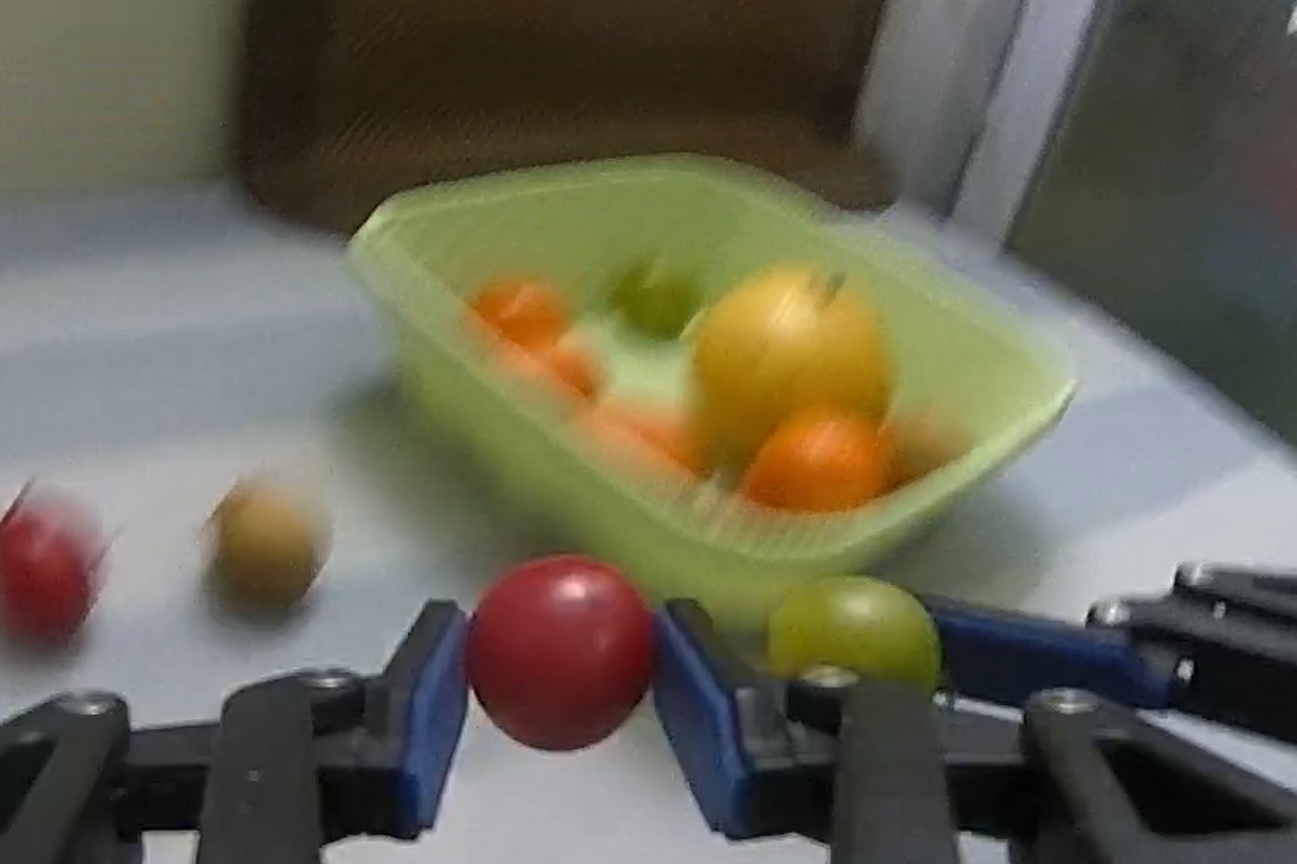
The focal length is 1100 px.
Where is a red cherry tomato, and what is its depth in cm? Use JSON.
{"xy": [561, 638], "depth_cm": 14.4}
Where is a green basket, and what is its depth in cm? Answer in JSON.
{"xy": [568, 229], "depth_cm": 37.2}
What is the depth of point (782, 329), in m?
0.304
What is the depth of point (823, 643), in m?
0.171
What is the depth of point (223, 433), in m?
0.300
